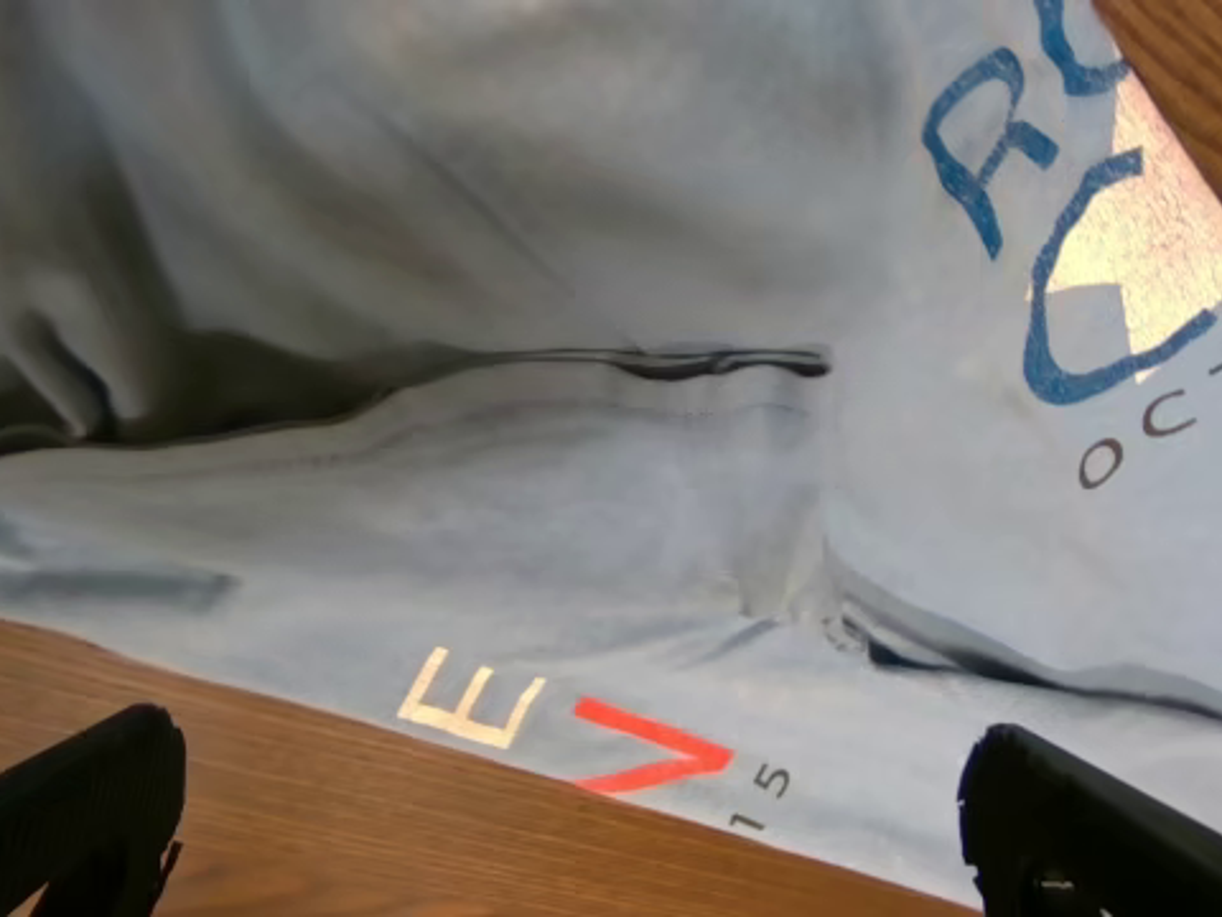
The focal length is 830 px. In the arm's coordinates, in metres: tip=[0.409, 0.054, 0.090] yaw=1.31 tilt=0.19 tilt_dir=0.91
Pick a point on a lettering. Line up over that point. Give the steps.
Lettering: pixel (698, 757)
Where the gripper would land: (498, 392)
Gap right in the picture ≈ 0.055 m
Gap up in the picture ≈ -0.126 m
Picture right, in the arm's axes = (cos(yaw), sin(yaw)) = (cos(1.31), sin(1.31)) = (0.258, 0.966)
Picture up, in the arm's axes = (-sin(yaw), cos(yaw)) = (-0.966, 0.258)
Move = gap right · picture right + gap up · picture up = 0.055 · (0.258, 0.966) + (-0.126) · (-0.966, 0.258) = (0.136, 0.021) m
New position = tip + move = (0.409, 0.054) + (0.136, 0.021) = (0.545, 0.075) m
Length of the move = √(0.136² + 0.021²) = 0.138 m
Already lined up (within 0.02 m)? 0.138 ≥ 0.02, so no
